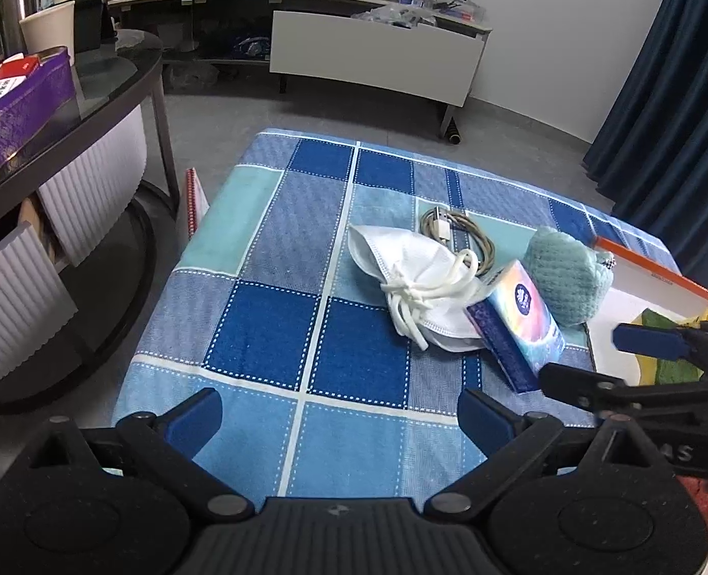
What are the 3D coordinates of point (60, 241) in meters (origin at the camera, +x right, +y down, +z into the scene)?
(-0.368, -0.064, 0.372)

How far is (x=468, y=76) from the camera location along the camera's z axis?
38.51 inches

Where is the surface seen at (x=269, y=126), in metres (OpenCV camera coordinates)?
(-0.271, -0.529, 1.140)

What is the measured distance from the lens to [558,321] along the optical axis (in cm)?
27.1

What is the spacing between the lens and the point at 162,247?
2.458 ft

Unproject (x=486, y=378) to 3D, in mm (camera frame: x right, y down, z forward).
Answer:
(89, 60, 239)

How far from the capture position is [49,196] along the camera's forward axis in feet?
1.058

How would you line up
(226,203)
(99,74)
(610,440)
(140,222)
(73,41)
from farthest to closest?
(140,222) > (73,41) > (99,74) > (226,203) > (610,440)

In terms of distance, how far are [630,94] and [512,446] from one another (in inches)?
66.63

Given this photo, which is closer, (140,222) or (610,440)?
(610,440)

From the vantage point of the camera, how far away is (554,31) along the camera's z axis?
3.706 ft

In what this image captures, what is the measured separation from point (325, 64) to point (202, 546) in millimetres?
1180

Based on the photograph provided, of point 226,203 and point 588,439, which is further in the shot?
point 226,203

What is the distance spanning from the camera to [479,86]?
1414mm

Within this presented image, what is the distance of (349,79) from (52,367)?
1.066 metres

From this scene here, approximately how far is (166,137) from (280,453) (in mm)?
644

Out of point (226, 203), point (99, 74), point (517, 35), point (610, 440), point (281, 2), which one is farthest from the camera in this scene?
point (517, 35)

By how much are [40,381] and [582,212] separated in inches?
34.82

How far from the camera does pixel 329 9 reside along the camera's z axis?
3.037 feet

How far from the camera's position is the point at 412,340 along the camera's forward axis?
248 millimetres

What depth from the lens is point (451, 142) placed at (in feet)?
4.163

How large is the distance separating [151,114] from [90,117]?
1057mm

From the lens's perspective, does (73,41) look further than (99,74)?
Yes
